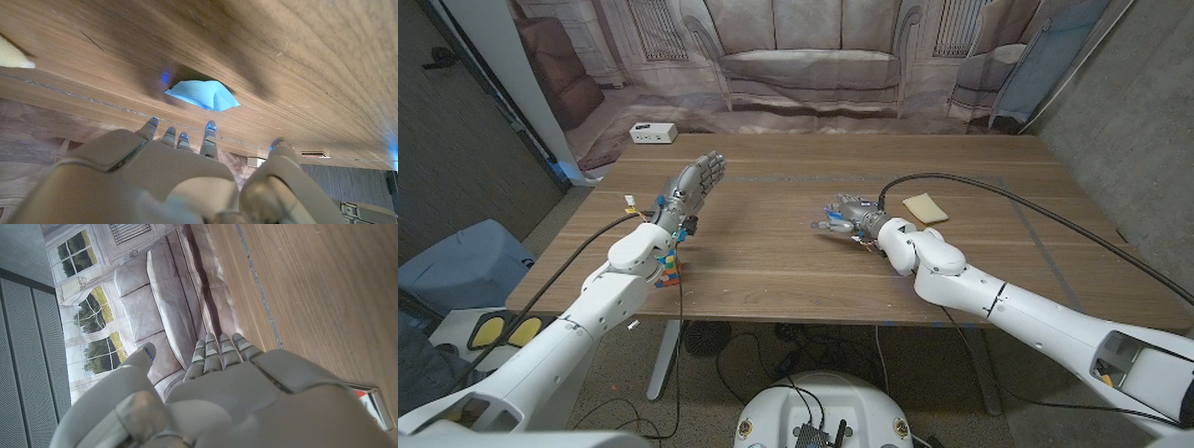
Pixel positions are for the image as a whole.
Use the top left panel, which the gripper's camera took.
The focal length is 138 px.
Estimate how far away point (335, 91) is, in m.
0.130
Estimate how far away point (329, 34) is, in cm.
8.2
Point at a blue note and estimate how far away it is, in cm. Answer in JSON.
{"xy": [202, 95], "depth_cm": 17.1}
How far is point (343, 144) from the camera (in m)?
0.283
